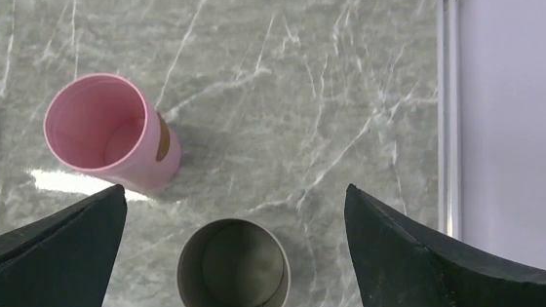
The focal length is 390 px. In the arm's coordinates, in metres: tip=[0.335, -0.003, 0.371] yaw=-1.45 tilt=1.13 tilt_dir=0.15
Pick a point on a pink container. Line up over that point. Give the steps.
Pink container: pixel (107, 132)
Where the gripper would land: (260, 231)
Offset right in the image ≈ -0.203 m
Offset up in the image ≈ 0.129 m
Image right, in the arm's axes = (cos(yaw), sin(yaw)) = (cos(-1.45), sin(-1.45)) = (0.121, -0.993)
Image up, in the arm's axes = (-sin(yaw), cos(yaw)) = (0.993, 0.121)
Move = offset right × image right + offset up × image up = -0.203 × (0.121, -0.993) + 0.129 × (0.993, 0.121) = (0.104, 0.217) m
Target = tip + move = (0.335, -0.003) + (0.104, 0.217) = (0.439, 0.214) m
Distance to move = √(0.104² + 0.217²) = 0.241 m
Lined up to begin with (within 0.02 m)? 0.241 ≥ 0.02, so no
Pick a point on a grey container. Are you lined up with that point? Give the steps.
Grey container: pixel (234, 278)
Where the gripper would land: (260, 231)
Offset right in the image ≈ -0.033 m
Offset up in the image ≈ -0.056 m
Image right, in the arm's axes = (cos(yaw), sin(yaw)) = (cos(-1.45), sin(-1.45)) = (0.121, -0.993)
Image up, in the arm's axes = (-sin(yaw), cos(yaw)) = (0.993, 0.121)
Move = offset right × image right + offset up × image up = -0.033 × (0.121, -0.993) + (-0.056) × (0.993, 0.121) = (-0.060, 0.026) m
Target = tip + move = (0.335, -0.003) + (-0.060, 0.026) = (0.275, 0.023) m
Distance to move = √((-0.060)² + 0.026²) = 0.065 m
Lined up (within 0.02 m)? 0.065 ≥ 0.02, so no
